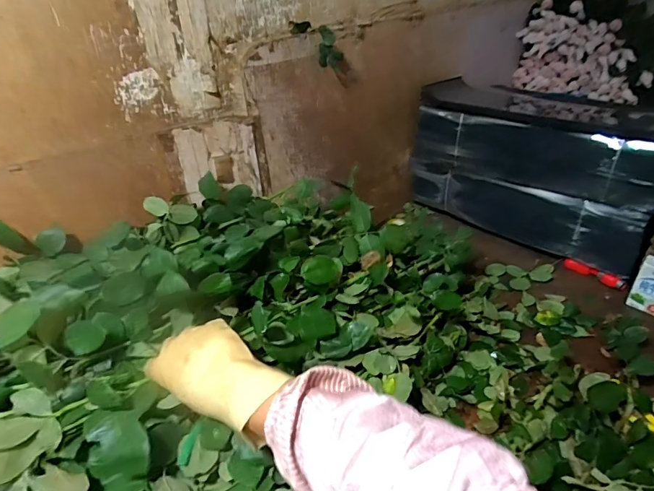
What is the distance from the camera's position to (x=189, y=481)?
46.0cm

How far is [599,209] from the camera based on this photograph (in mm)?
871

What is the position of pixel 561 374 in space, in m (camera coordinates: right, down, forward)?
(0.367, 0.202, 0.628)

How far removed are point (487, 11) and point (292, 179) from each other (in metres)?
0.864

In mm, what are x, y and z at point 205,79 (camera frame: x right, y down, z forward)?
(-200, -274, 708)

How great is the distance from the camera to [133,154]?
2.136ft

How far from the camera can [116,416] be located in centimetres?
45.1

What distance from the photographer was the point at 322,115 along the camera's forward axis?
0.892 m

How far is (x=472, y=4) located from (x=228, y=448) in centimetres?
131.5

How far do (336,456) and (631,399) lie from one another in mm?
577

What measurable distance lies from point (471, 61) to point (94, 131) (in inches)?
43.97

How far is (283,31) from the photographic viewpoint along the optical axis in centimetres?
77.0

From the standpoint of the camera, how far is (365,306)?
26.30 inches

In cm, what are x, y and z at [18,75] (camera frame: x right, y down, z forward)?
(-38.2, -21.1, 54.9)

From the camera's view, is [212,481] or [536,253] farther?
[536,253]

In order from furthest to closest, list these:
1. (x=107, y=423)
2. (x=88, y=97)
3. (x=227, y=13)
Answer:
(x=227, y=13) > (x=88, y=97) > (x=107, y=423)

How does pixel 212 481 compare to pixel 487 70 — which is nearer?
pixel 212 481

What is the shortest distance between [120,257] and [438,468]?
550mm

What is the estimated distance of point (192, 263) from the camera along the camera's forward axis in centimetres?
56.8

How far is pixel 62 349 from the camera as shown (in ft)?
1.606

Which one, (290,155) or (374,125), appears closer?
(290,155)

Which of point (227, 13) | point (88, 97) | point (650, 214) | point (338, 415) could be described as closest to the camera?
point (338, 415)

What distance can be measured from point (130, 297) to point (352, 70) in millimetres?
644
